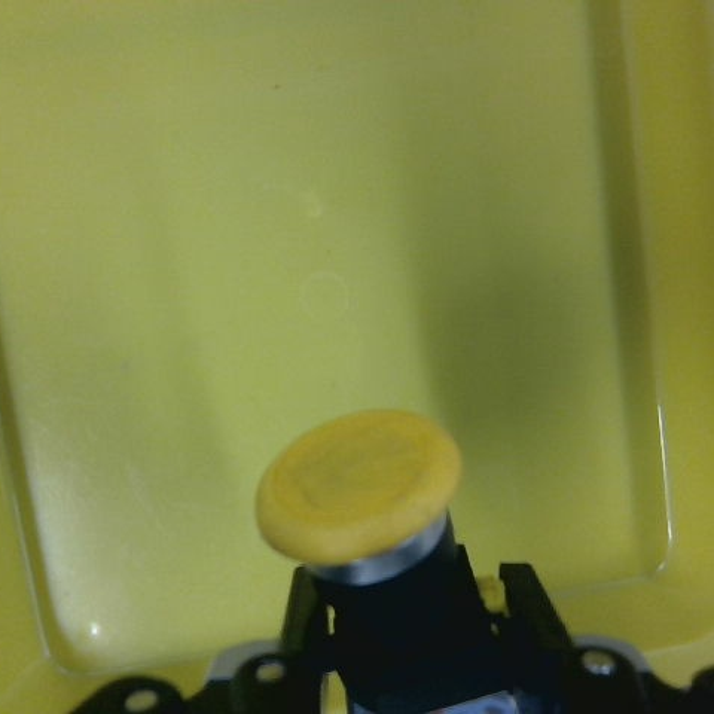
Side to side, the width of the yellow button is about 0.045 m.
